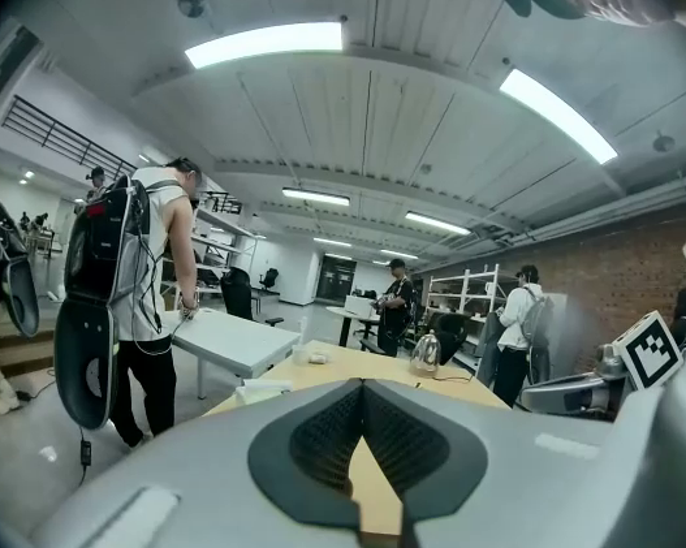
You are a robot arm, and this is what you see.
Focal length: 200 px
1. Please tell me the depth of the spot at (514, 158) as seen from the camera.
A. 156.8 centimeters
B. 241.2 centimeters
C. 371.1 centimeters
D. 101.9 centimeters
A
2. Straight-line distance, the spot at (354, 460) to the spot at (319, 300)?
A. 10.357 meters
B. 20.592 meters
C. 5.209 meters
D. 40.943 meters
C
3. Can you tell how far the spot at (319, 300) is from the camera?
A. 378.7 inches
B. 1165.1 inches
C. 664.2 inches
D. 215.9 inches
D
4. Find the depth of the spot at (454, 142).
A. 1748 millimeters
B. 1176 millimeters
A
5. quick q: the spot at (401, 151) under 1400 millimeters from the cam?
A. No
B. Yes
A
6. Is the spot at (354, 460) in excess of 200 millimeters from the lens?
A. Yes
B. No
A
